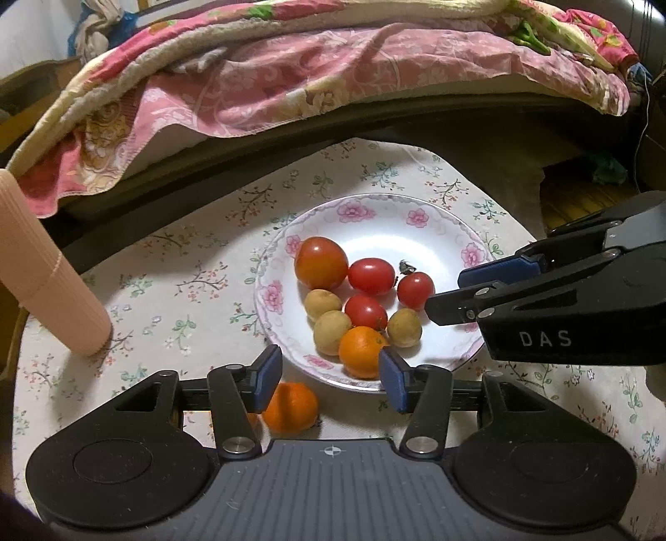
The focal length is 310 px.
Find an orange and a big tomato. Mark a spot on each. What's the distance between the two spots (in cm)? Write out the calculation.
Orange: at (289, 408), depth ≈ 16.9 cm
Big tomato: at (320, 262), depth ≈ 22.4 cm
Gap in the image plane ≈ 8.9 cm
Depth gap = 22.4 - 16.9 = 5.5 cm
Straight-line distance = √(gap in the image plane² + depth gap²) = √(8.9² + 5.5²) = 10.5 cm
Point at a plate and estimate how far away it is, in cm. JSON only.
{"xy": [374, 208], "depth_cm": 27.9}
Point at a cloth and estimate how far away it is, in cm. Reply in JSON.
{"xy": [166, 291], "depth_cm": 27.3}
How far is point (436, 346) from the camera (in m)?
0.206
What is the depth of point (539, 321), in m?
0.079
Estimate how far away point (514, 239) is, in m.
0.272
